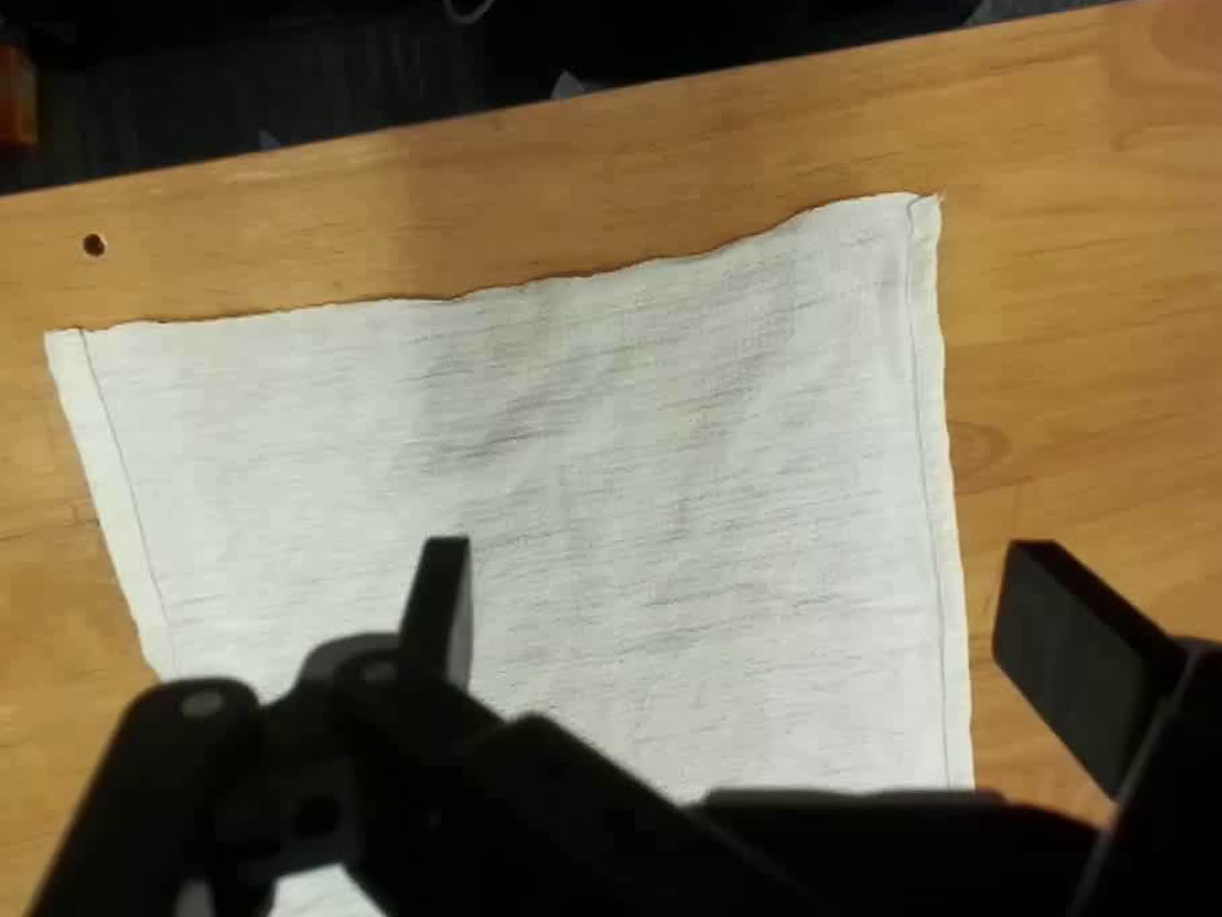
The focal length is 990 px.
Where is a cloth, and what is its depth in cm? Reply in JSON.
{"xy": [660, 420], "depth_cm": 46.3}
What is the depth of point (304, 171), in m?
0.417
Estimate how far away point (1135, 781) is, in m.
0.090
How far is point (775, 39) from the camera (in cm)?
100.9
